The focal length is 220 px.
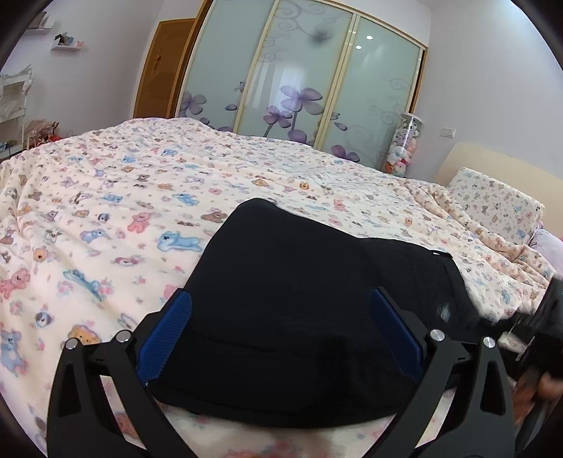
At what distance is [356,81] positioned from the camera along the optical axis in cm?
172.4

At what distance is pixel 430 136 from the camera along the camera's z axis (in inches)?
60.12

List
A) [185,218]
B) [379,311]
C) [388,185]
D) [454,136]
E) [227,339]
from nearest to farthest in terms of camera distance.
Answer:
[379,311] → [227,339] → [185,218] → [388,185] → [454,136]

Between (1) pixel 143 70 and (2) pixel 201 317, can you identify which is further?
(1) pixel 143 70

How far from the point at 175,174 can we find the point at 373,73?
230.4 cm

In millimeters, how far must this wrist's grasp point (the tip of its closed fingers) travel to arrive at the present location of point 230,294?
41

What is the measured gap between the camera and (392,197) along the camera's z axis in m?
0.80

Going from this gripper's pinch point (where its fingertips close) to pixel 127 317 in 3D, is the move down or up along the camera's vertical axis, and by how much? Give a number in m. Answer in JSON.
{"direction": "down", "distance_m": 0.034}

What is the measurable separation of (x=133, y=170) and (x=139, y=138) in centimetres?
31.1

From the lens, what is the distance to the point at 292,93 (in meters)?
1.82

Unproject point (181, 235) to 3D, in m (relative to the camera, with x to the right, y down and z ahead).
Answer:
(-0.115, 0.006, 0.230)

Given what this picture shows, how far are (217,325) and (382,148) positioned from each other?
2413 millimetres

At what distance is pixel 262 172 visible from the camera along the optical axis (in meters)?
0.53

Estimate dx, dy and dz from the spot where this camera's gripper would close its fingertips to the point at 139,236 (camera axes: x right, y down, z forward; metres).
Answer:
(-0.163, -0.028, 0.081)

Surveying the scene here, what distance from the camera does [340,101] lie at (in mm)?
1841

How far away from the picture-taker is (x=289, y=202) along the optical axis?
0.42 m

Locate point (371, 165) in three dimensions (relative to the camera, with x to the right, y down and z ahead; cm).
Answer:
(97.3, -70.8, 212.6)

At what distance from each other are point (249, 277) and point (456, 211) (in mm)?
1067

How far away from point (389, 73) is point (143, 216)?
255.0 centimetres

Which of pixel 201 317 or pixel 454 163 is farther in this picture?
pixel 454 163

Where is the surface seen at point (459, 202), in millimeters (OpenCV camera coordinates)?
(960, -149, 862)

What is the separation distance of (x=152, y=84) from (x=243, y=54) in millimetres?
1515

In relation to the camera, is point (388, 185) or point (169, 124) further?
point (388, 185)

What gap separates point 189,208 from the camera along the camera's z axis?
0.31 metres

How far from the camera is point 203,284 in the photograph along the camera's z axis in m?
0.15

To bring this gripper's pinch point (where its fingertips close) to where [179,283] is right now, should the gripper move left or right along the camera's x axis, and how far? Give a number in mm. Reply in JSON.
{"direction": "left", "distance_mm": 94}

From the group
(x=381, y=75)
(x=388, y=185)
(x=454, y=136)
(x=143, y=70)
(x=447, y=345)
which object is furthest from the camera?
(x=143, y=70)
